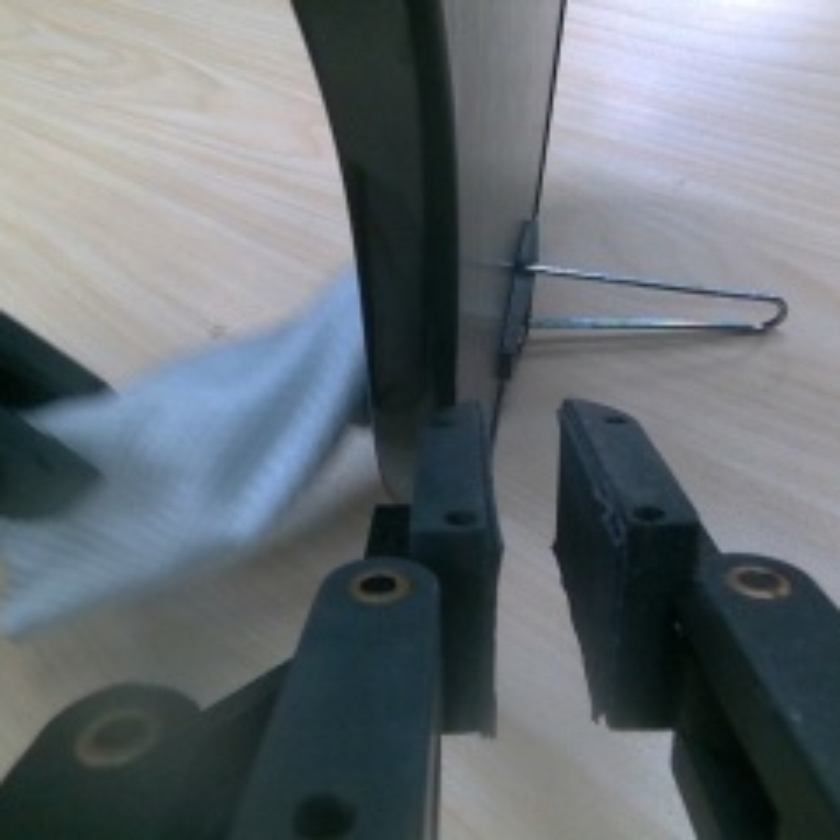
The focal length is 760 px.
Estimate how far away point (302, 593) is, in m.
0.19
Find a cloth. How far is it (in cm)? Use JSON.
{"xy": [211, 439], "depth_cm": 14.9}
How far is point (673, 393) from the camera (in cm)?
20.5
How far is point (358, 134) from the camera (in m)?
0.07
